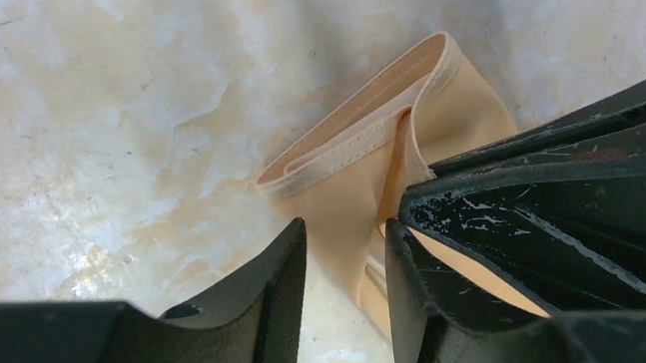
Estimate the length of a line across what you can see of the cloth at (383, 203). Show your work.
Actual size ≈ 8.9 cm
Opposite edges: (319, 258), (502, 104)
Size in pixels = √((502 - 319)² + (258 - 104)²) = 239 px
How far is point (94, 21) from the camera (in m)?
0.146
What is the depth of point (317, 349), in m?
0.191
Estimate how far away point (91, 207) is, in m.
0.158
